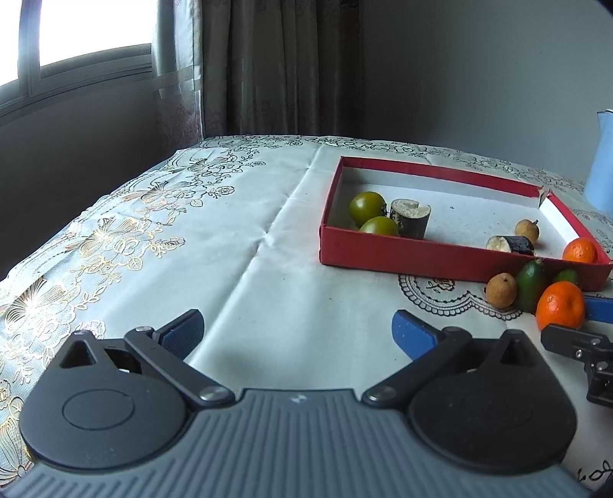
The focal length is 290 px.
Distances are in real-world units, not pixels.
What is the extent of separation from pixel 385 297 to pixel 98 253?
262mm

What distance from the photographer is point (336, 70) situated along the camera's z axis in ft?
3.300

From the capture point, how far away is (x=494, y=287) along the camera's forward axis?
0.165 m

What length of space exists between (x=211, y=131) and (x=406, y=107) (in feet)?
2.796

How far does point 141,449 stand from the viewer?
0.125 feet

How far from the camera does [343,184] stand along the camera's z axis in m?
0.346

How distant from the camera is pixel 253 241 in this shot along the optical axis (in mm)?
250

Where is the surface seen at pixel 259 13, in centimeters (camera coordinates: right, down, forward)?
(-11.0, -63.9, 60.3)

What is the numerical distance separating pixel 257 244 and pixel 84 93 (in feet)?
2.230

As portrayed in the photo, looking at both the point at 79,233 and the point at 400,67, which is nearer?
the point at 79,233

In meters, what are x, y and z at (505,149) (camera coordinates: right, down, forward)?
(0.820, -0.369, 0.871)

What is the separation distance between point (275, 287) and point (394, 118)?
3.854 ft

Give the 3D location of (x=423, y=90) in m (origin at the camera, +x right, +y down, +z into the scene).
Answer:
(0.522, -0.633, 0.984)

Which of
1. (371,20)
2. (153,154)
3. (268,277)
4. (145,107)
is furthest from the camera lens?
(371,20)

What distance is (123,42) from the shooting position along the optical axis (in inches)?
20.88

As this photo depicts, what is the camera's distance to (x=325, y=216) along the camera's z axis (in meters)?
0.223

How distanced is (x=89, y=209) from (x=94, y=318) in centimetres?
23.8

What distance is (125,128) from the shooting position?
0.621m

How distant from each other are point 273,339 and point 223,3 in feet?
2.444

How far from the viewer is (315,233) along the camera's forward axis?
0.847 feet

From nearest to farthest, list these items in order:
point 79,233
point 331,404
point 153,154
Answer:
point 331,404 → point 79,233 → point 153,154

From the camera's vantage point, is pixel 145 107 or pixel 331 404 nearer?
pixel 331 404
